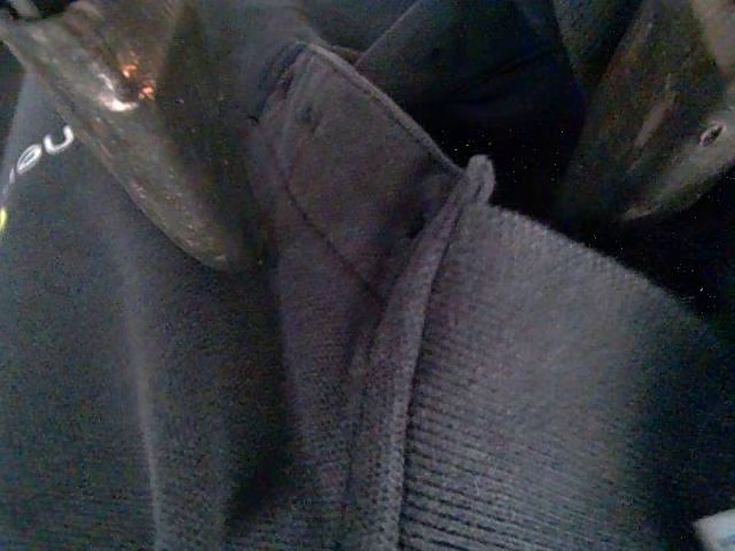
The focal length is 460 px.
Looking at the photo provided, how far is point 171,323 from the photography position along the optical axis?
8.9 centimetres

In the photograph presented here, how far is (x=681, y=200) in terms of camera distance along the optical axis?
0.248 feet

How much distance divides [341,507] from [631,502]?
46 millimetres

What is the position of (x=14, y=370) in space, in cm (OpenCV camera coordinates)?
(-7.8, 1.9, 9.8)

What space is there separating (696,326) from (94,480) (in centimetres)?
11.0

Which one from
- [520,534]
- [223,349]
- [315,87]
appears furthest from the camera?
[315,87]

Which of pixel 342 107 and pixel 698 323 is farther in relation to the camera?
pixel 342 107

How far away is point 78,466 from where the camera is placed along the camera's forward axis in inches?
3.32

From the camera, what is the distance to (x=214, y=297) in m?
0.092

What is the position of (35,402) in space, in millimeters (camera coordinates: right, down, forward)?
(-70, 25, 94)

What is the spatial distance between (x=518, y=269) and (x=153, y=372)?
2.69 inches

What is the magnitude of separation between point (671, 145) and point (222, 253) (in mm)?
78

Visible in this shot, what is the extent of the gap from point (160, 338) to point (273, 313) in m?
0.022

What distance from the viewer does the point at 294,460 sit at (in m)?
0.074

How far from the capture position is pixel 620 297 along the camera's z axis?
75 millimetres

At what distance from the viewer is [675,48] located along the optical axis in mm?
59

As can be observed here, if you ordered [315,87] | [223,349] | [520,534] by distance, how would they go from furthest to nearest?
[315,87] > [223,349] > [520,534]

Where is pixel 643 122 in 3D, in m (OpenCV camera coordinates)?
(0.041, -0.024, 0.067)

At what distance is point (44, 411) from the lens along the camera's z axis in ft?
0.304

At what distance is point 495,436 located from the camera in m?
0.065

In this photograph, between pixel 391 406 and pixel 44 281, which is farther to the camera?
pixel 44 281

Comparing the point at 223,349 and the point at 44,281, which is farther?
the point at 44,281

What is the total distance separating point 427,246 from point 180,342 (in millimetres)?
55
